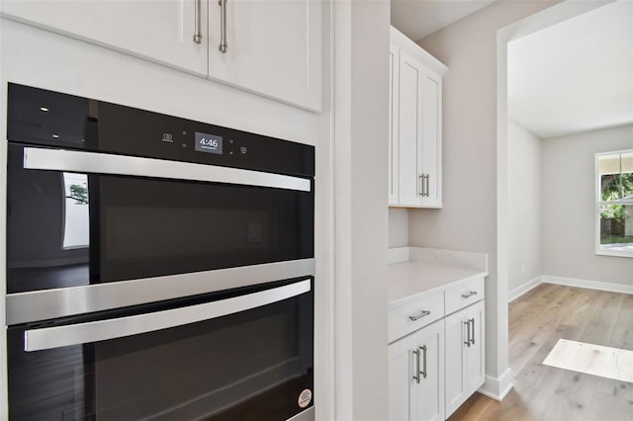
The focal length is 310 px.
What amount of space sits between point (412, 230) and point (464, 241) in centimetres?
44

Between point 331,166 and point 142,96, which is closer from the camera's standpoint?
point 142,96

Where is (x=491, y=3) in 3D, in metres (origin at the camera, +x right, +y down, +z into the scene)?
(1.24, -1.47, 2.16)

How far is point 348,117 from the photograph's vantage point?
3.19ft

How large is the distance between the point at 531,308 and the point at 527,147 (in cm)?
272

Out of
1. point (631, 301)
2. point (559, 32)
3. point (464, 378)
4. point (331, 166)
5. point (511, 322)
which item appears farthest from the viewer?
point (631, 301)

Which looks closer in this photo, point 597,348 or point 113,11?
point 113,11

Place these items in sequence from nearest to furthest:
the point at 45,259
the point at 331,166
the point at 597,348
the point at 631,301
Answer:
the point at 45,259 → the point at 331,166 → the point at 597,348 → the point at 631,301

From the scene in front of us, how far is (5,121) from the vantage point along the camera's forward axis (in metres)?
0.51

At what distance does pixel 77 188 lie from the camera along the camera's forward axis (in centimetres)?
57

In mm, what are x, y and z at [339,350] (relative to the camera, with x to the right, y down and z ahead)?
(75, 449, 979)

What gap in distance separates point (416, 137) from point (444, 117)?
1.53 feet

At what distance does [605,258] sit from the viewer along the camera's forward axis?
5.14 m

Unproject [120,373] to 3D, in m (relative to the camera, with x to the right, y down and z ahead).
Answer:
(-0.40, 0.33, 0.62)

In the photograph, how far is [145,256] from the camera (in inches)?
25.9

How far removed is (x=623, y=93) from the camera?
3.65 meters

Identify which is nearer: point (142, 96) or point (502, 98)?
point (142, 96)

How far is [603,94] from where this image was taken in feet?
12.2

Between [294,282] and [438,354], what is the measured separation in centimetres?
124

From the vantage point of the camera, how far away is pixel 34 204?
0.53 meters

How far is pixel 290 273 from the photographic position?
90cm

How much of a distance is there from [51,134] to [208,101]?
322mm

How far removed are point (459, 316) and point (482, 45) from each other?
1.92m
